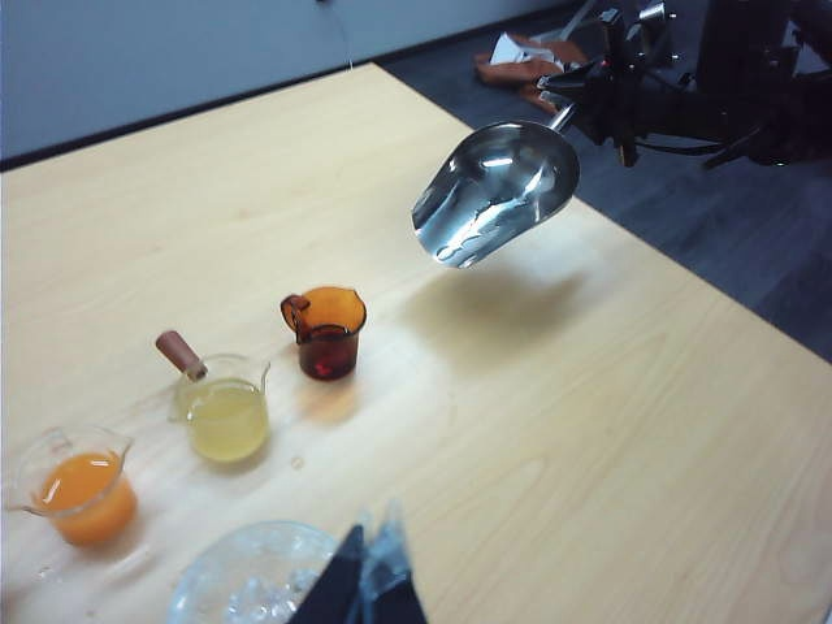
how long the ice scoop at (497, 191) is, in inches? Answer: My estimate is 6.6 in.
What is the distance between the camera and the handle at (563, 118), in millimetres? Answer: It's 590 mm away.
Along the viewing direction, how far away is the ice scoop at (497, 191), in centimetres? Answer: Approximately 53.4 cm.
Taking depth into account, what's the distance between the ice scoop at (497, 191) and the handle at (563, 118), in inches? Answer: I'd say 4.9 in.
